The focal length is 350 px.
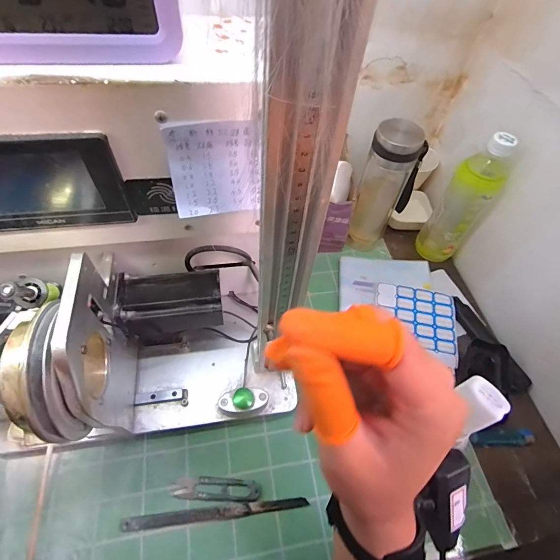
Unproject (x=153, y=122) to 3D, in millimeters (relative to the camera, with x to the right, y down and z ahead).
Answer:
(-88, -109, 238)

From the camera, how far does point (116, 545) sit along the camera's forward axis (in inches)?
13.97

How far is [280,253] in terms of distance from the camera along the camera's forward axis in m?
0.241

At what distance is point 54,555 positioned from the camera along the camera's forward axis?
1.147ft

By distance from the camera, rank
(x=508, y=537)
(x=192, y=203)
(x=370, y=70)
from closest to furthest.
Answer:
(x=192, y=203) → (x=508, y=537) → (x=370, y=70)

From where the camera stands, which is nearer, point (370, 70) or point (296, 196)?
point (296, 196)

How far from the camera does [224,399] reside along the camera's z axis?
1.308 ft

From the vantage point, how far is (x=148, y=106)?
228mm

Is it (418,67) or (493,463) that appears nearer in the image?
(493,463)

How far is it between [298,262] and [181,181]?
0.114 metres

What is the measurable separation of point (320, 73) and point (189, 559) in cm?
44.1

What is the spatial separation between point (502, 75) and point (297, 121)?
0.469 m

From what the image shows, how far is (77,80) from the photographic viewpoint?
0.212 meters

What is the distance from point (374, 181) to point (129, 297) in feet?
1.206

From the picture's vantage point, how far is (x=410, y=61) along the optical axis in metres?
0.510

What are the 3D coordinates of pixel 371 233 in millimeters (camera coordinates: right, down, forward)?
(153, -78, 580)

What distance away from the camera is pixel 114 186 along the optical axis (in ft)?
0.898

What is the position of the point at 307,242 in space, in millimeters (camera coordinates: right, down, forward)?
(19, -26, 237)

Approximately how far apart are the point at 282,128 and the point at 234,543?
409 mm

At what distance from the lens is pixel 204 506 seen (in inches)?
14.88

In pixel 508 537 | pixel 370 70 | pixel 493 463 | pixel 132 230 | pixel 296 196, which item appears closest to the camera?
pixel 296 196

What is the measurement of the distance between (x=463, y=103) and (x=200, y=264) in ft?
1.572

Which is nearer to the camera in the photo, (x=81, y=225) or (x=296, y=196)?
(x=296, y=196)
